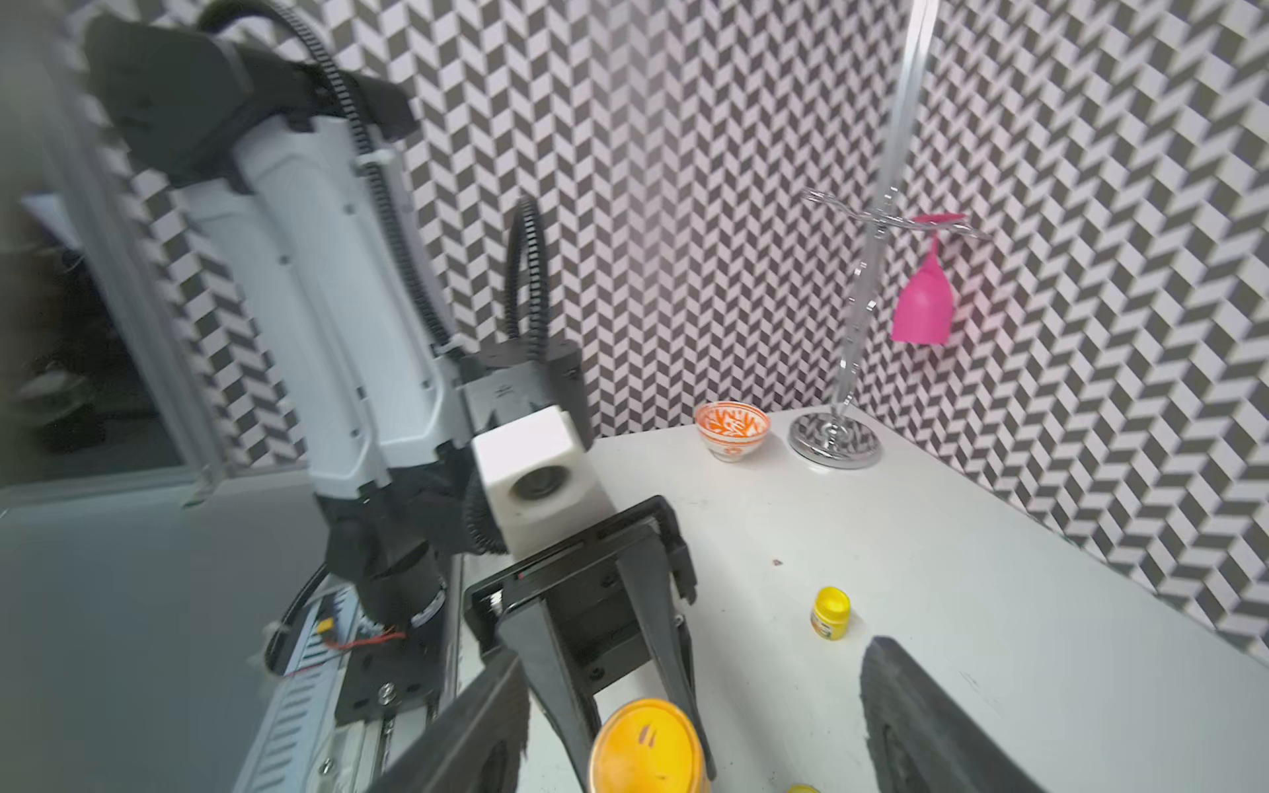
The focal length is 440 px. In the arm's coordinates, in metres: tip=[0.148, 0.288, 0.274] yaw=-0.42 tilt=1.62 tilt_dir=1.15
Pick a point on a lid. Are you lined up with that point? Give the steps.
Lid: pixel (646, 746)
Where the gripper would land if it went straight down: below the image
Offset right in the image ~ -0.004 m
Offset up in the image ~ 0.015 m
Image right, in the arm's axes = (cos(yaw), sin(yaw)) = (cos(-0.42), sin(-0.42)) = (0.913, -0.408)
Image up, in the arm's axes = (-sin(yaw), cos(yaw)) = (0.408, 0.913)
Move = offset right * image right + offset up * image up = -0.004 * (0.913, -0.408) + 0.015 * (0.408, 0.913) = (0.002, 0.015) m
New position = tip + move = (0.148, 0.288) + (0.002, 0.015) = (0.150, 0.303) m
Distance to move = sqrt(0.002**2 + 0.015**2) = 0.015 m
Lined up (within 0.02 m)? 0.015 < 0.02, so yes
